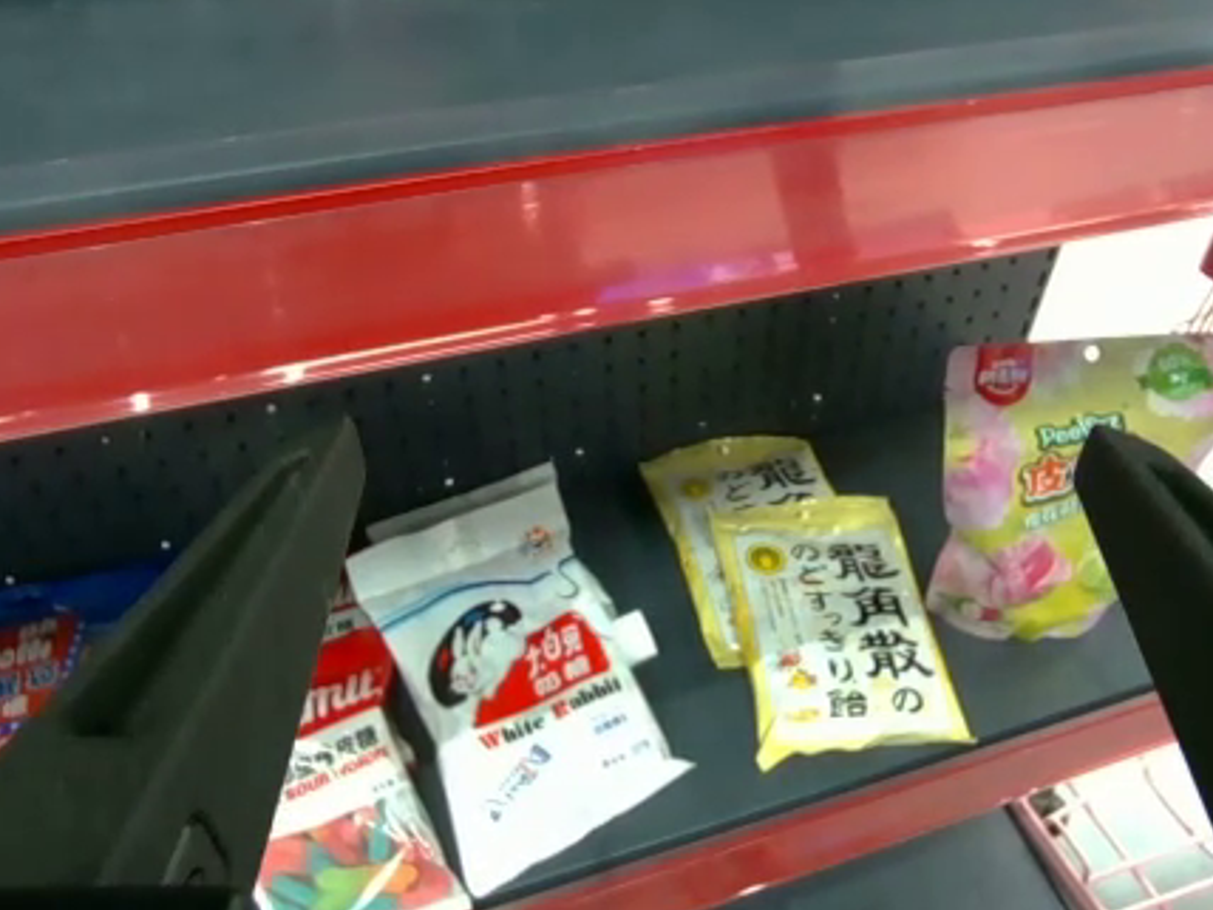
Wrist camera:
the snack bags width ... 12 cm
